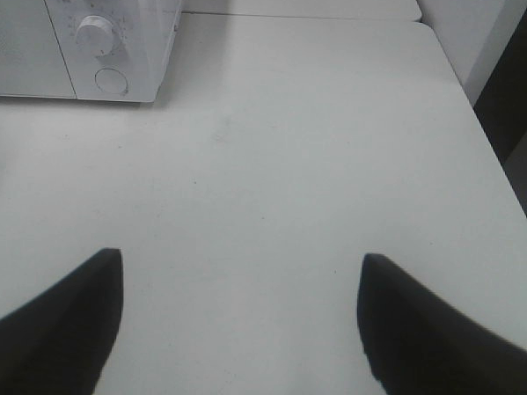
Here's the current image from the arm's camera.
With sorted(objs, key=lambda o: o.x), would the microwave at (88,36) appear after or before a detection at the image's centre column?
before
To separate the round button at (111,82) from the gripper, is it good advice to move the round button at (111,82) toward the camera image's left?
yes
Sorting detections by x descending, would the round button at (111,82) come after or before an object sitting exactly at the image centre?
after
